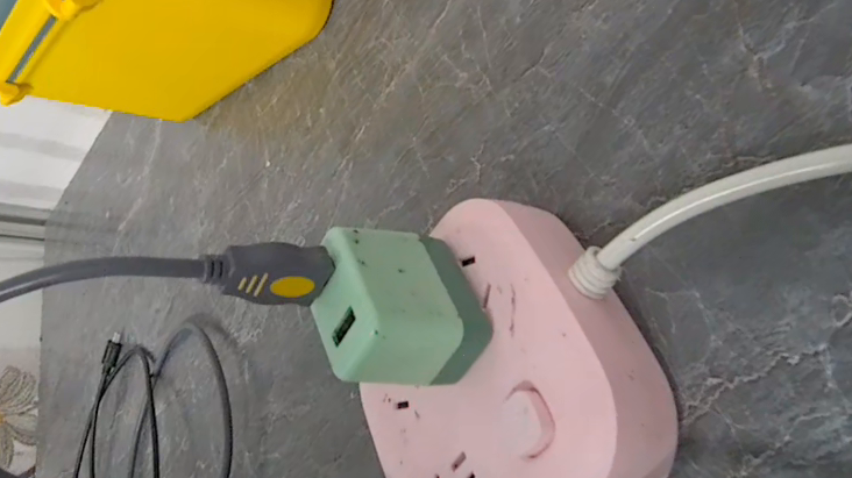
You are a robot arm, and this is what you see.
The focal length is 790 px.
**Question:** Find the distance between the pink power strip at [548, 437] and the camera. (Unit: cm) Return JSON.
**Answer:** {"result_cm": 21.0}

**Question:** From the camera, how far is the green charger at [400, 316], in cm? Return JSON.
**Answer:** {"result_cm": 21.4}

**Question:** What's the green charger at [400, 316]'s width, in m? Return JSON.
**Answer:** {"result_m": 0.051}

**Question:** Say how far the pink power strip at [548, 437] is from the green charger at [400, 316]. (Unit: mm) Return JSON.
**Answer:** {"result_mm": 49}

